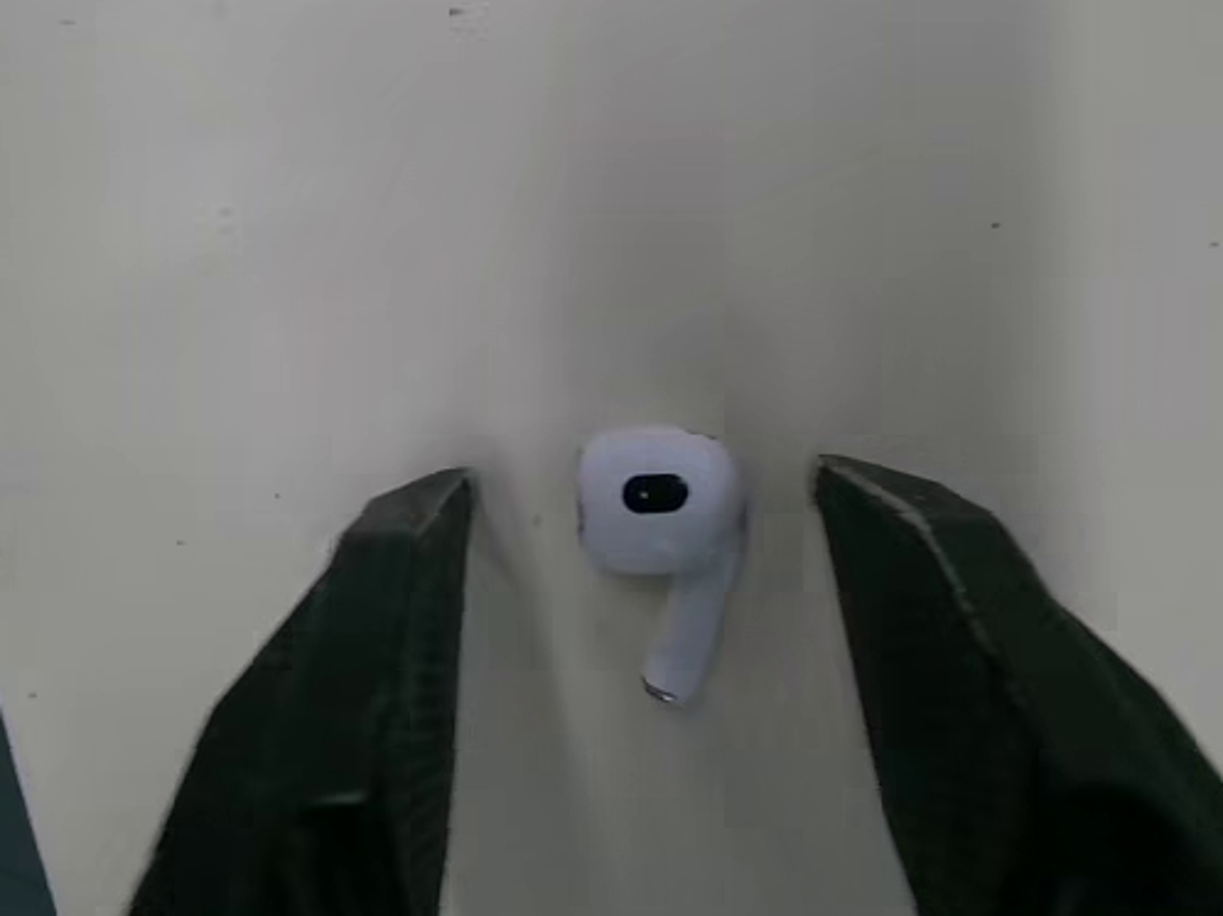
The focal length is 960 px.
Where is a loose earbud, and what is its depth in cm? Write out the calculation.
Pixel: (659, 519)
Edges: (661, 426), (661, 696)
Size in the image = 696 − 426 = 270 px
True size ≈ 3.0 cm
Distance from the camera = focal length × true size ÷ size in the image = 960 × 3.0 ÷ 270 = 10.7 cm
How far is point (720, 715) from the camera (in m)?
0.106
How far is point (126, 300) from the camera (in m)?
0.101
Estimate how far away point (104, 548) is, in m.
0.106
